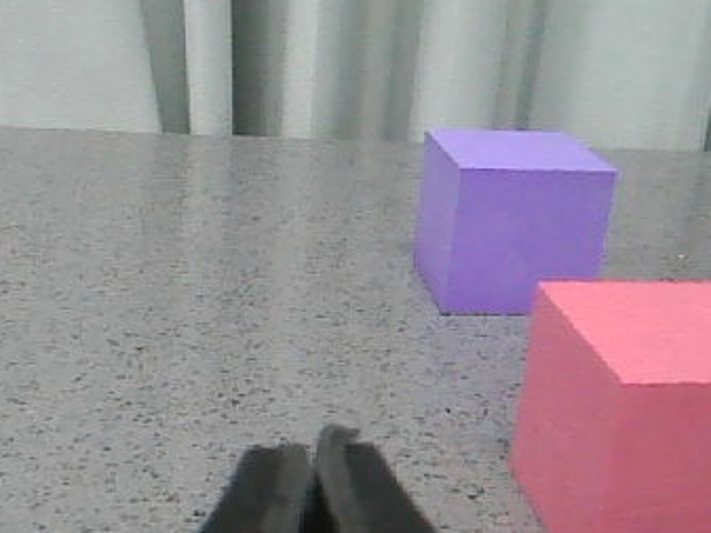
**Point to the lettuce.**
I can't tell, because I don't see any lettuce.

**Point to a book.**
The camera can't see the book from here.

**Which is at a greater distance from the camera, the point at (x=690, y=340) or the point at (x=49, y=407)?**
The point at (x=49, y=407)

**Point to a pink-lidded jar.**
I can't see the pink-lidded jar here.

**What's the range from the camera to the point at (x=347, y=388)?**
About 34.2 centimeters

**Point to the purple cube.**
(x=511, y=218)

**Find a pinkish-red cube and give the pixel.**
(x=686, y=435)

